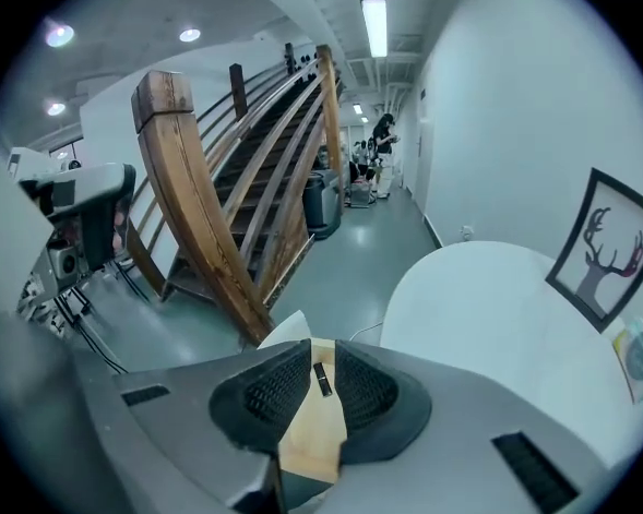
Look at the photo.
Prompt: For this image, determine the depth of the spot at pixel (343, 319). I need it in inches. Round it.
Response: 42

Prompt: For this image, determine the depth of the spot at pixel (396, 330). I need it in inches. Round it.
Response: 6

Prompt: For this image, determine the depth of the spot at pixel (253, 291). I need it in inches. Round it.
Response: 31

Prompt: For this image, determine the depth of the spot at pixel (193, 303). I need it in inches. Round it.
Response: 50

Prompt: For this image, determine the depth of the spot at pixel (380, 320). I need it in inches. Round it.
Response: 39

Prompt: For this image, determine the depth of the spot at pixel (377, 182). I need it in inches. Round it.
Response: 120

